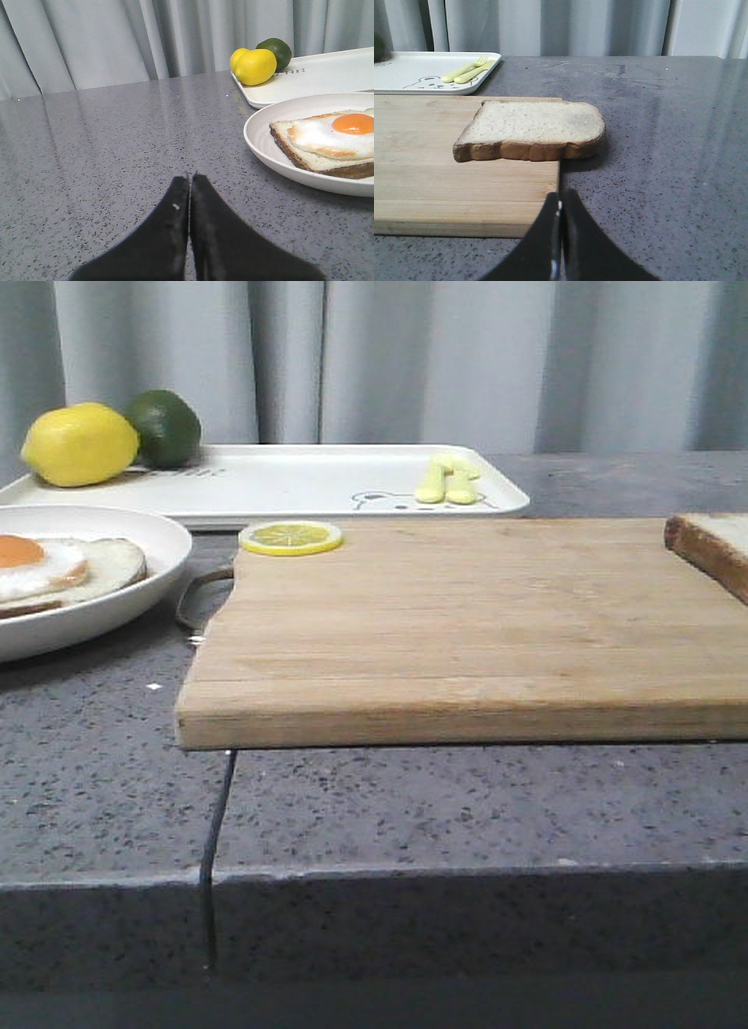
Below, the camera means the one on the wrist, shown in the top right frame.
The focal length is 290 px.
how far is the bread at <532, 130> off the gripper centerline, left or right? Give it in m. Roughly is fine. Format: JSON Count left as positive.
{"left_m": 0.03}

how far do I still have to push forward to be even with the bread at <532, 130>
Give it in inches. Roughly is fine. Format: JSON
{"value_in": 6}

